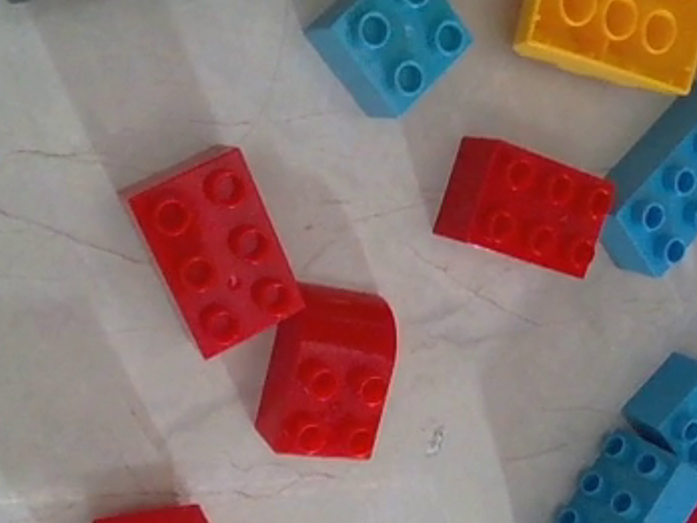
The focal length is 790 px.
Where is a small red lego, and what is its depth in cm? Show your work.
Location: (333, 359)
Endpoints: (310, 454), (350, 290)
Span in pixels = √((350 − 310)² + (454 − 290)²) = 169 px
Physical span ≈ 5.0 cm
Distance = focal length × physical span / span in pixels = 790 × 5.0 / 169 = 23.4 cm
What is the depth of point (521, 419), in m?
0.279
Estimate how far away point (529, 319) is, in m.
0.271
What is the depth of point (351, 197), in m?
0.236
